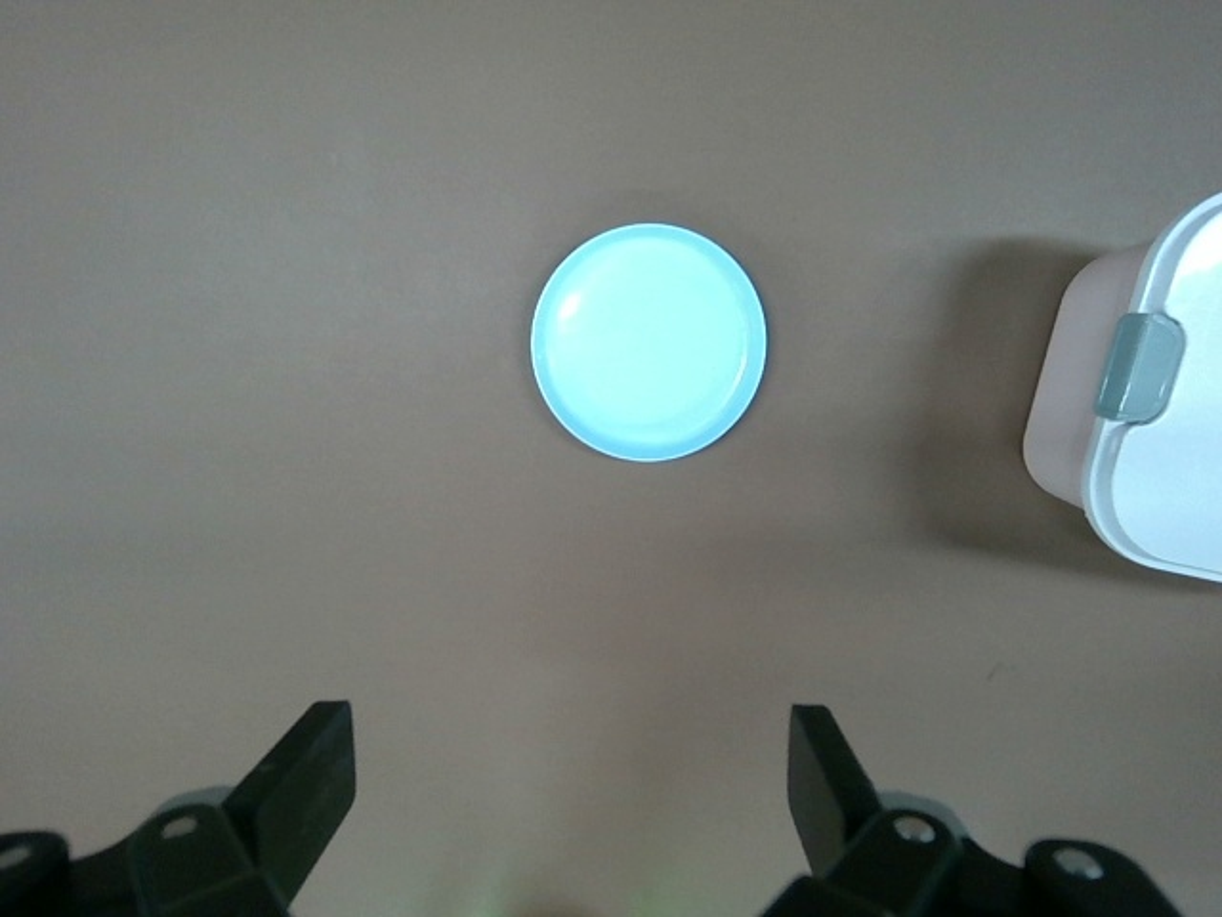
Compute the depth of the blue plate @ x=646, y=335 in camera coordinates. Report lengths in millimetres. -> It's about 594 mm away.
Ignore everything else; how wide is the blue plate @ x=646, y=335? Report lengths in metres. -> Maybe 0.185 m.
